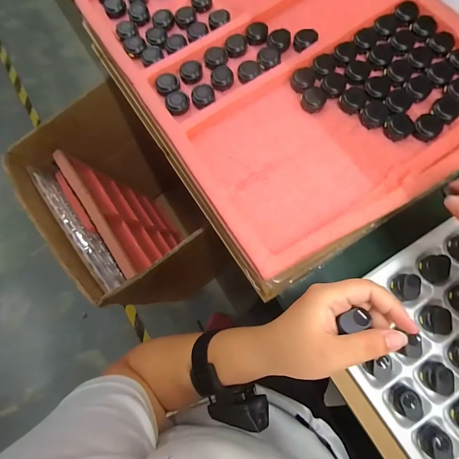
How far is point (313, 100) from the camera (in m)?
0.32
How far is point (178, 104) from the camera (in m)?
0.33
